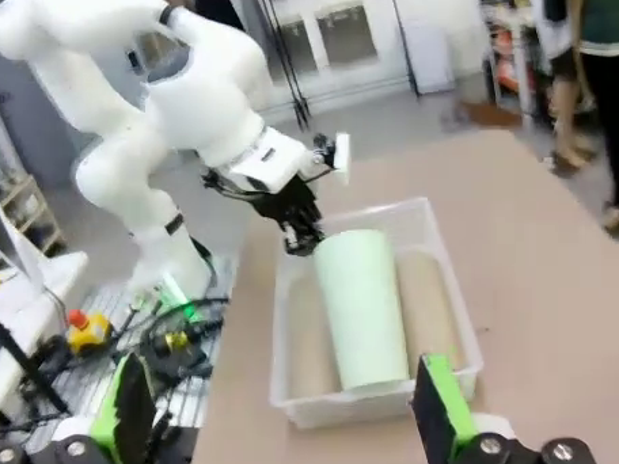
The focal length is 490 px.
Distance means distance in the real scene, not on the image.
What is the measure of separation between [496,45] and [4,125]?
4.262 metres

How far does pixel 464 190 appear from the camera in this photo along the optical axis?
85.9 centimetres

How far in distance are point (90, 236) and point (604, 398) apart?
3359mm

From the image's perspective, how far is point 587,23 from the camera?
5.027 ft

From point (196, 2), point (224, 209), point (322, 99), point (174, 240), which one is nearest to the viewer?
point (174, 240)

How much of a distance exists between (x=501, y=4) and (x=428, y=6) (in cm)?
81.1

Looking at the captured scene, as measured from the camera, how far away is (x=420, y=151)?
1.049m

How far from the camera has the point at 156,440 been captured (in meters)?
0.699

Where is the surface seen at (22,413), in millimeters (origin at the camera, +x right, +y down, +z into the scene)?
(-584, 381, 843)

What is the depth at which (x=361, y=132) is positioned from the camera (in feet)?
11.487

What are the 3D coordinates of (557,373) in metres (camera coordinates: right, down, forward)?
(0.274, 0.157, 0.481)

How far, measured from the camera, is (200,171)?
147.65 inches

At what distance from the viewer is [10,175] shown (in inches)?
119.52

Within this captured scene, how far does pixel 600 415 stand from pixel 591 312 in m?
0.156

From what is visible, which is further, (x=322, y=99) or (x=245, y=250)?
(x=322, y=99)

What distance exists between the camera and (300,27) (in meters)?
3.753

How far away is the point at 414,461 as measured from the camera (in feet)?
1.474

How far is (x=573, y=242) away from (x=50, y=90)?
3.008 feet

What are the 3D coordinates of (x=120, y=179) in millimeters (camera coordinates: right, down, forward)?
(-342, -94, 841)

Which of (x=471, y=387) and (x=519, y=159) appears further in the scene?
(x=519, y=159)

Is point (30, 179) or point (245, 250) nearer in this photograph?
point (245, 250)

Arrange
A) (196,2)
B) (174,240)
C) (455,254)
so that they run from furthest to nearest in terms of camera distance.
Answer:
(196,2), (174,240), (455,254)

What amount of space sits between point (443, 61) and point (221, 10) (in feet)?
5.963
